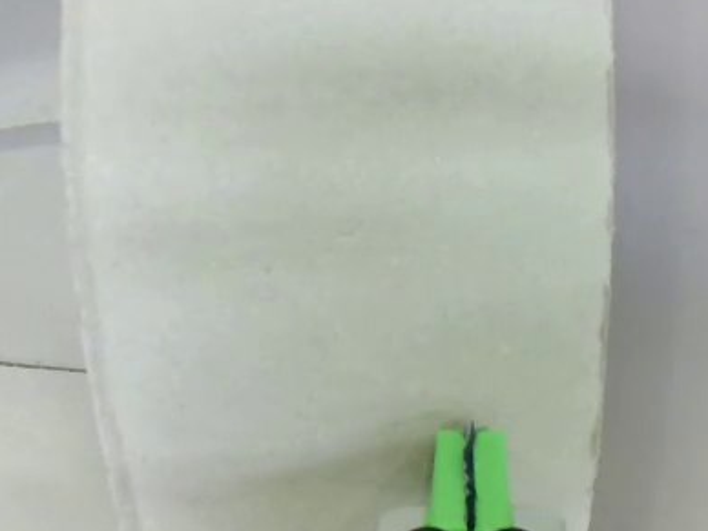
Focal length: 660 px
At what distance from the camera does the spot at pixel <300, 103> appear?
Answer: Maybe 4.8 inches.
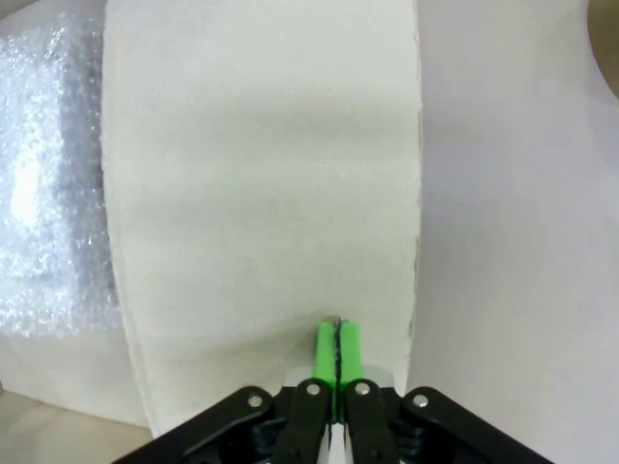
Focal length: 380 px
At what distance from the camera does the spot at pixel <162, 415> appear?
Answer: Maybe 5.4 inches.
